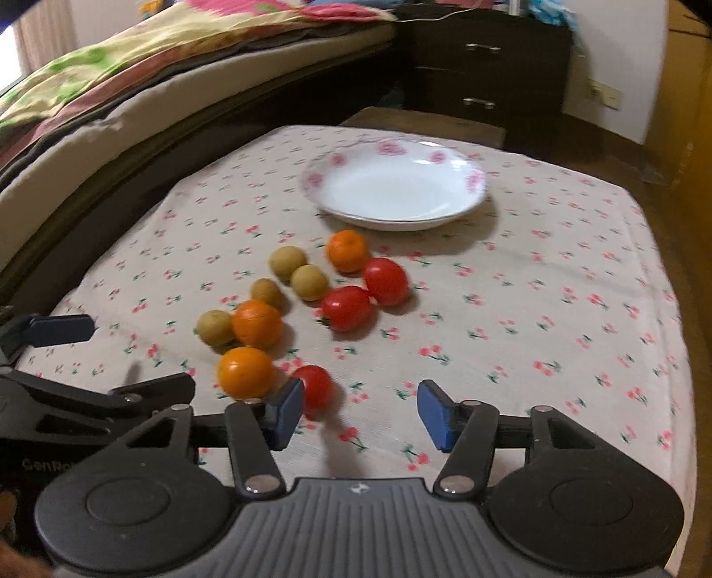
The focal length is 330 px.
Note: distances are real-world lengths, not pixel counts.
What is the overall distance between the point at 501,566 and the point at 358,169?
14.75 inches

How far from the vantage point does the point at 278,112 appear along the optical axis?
51.4 cm

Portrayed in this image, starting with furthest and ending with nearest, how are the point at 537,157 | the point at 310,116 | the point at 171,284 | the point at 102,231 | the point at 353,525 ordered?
the point at 537,157 → the point at 310,116 → the point at 102,231 → the point at 171,284 → the point at 353,525

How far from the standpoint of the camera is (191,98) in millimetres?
349

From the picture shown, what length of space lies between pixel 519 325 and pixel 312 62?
0.645 m

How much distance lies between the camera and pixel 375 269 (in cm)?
22.4

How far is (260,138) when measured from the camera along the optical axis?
47.6 centimetres

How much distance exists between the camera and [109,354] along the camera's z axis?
8.66 inches

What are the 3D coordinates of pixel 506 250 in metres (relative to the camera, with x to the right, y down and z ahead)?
(0.131, -0.052, 0.272)

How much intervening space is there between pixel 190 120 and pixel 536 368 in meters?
0.509

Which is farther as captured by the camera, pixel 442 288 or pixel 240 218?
pixel 240 218

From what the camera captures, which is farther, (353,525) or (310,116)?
(310,116)

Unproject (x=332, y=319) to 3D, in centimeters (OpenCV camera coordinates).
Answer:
(-1.7, 0.6, 21.4)

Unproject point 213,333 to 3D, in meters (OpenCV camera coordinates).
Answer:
(-0.098, 0.016, 0.210)

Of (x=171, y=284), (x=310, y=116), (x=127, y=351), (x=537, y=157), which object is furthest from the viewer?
(x=537, y=157)

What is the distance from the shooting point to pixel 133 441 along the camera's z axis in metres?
0.063

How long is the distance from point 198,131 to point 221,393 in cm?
38.7

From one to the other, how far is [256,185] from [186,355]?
0.234m

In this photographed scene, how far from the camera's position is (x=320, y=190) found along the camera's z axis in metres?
0.318

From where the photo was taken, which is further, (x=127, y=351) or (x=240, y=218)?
(x=240, y=218)

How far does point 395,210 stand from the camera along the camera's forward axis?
30.7cm

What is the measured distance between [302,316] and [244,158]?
12.42 inches

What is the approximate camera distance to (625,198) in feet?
1.064
